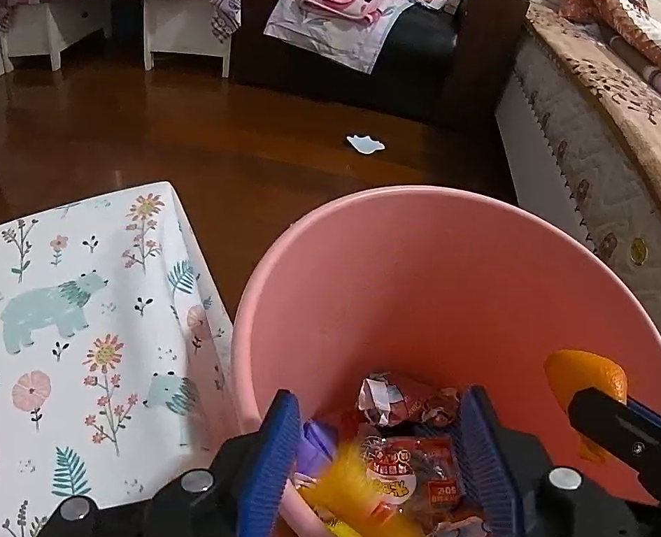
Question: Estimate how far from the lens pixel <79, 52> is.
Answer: About 162.5 cm.

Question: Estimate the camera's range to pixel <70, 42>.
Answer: About 150.7 cm.

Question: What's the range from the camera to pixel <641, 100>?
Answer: About 62.6 cm.

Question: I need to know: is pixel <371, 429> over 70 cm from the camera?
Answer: Nope.

